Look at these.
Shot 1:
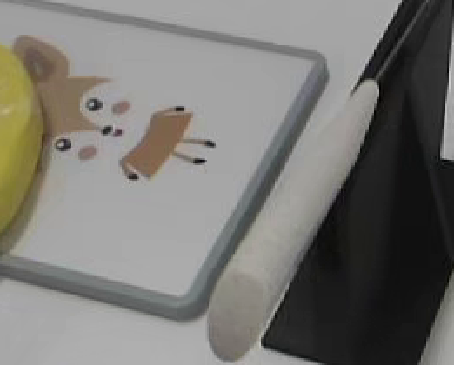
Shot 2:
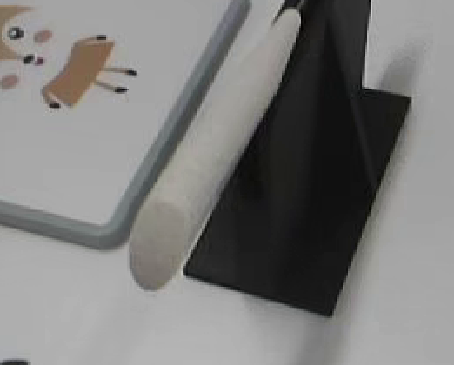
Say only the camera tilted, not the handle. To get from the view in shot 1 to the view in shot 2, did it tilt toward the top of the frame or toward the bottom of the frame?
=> toward the bottom of the frame
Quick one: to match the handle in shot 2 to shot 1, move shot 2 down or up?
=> down
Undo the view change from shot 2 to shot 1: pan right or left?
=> right
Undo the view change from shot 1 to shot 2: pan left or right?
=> left
